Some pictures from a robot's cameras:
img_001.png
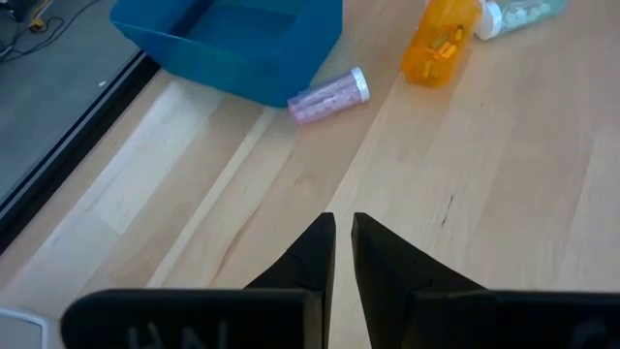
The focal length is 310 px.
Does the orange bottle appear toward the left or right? Right
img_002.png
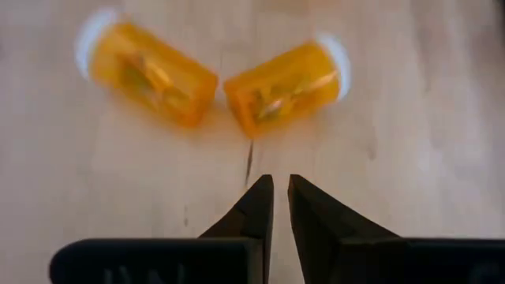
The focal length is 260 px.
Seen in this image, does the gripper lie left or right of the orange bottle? Right
